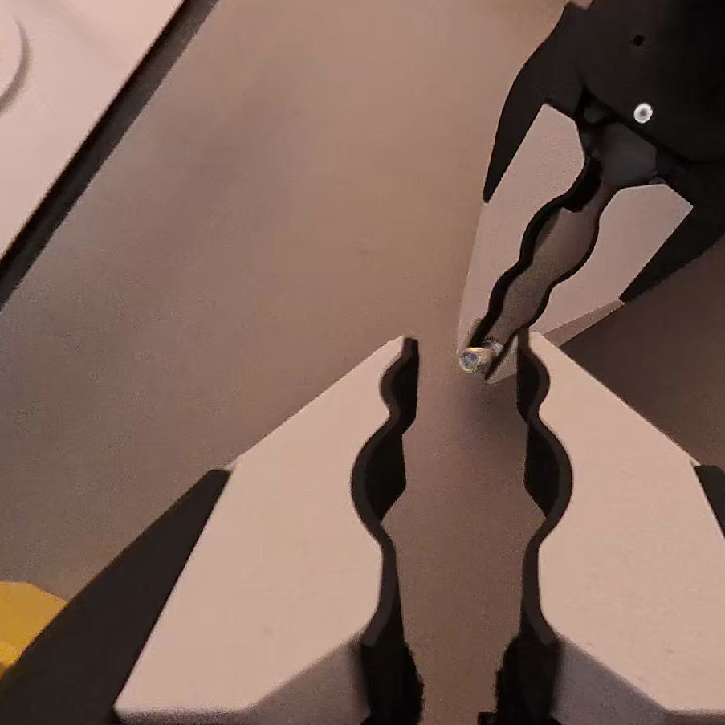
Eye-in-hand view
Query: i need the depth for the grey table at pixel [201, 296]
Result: The camera is 32.3 cm from the grey table at pixel [201, 296].
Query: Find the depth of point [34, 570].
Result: Depth: 29.6 cm.
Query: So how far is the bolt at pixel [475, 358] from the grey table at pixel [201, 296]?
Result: Roughly 13.8 cm in a straight line.
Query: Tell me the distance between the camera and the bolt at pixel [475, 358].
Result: The bolt at pixel [475, 358] sits about 25.8 cm away.
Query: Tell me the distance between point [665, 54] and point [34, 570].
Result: Looks like 31.5 cm.
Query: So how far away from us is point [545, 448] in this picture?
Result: 9.7 cm from the camera.
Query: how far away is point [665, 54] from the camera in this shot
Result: Its depth is about 20.5 cm.
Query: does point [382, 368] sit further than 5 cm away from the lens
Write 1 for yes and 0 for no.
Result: 1
